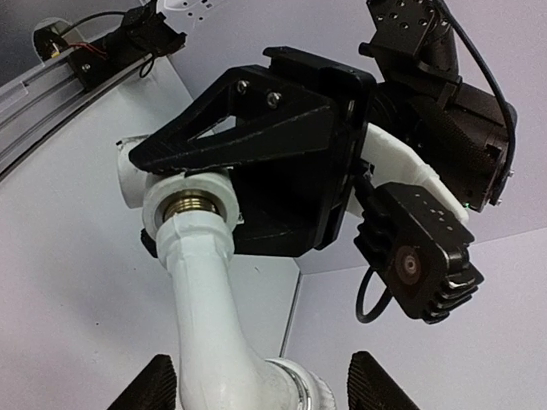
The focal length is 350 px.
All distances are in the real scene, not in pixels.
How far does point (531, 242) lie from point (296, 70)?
0.97 metres

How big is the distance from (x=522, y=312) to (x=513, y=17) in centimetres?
65.4

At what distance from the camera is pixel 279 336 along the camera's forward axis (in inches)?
33.05

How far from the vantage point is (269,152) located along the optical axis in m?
0.13

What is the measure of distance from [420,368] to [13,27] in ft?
3.29

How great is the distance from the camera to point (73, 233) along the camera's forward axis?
1.372 feet

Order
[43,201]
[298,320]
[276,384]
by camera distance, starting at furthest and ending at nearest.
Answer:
[298,320] > [43,201] > [276,384]

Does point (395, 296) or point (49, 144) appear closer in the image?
point (395, 296)

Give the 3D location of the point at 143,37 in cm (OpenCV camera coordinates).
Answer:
(-19.3, -24.9, 44.7)

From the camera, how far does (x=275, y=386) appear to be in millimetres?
89

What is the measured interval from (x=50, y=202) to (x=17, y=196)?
0.05 metres

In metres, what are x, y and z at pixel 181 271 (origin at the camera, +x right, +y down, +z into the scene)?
(-0.028, 0.020, 0.101)

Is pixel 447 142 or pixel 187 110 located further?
pixel 447 142

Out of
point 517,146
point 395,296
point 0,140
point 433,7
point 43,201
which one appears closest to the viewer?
point 395,296

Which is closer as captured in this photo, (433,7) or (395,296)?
(395,296)

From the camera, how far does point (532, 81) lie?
1.800 feet

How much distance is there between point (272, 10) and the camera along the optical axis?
0.59m

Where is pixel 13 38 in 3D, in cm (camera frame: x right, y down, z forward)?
(-36.6, -23.3, 34.9)

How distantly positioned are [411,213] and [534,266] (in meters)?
0.90

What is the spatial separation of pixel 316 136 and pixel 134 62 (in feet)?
1.90

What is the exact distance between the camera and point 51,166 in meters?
0.40

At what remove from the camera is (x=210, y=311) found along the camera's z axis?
0.298ft

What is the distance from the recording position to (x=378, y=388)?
7.3 centimetres
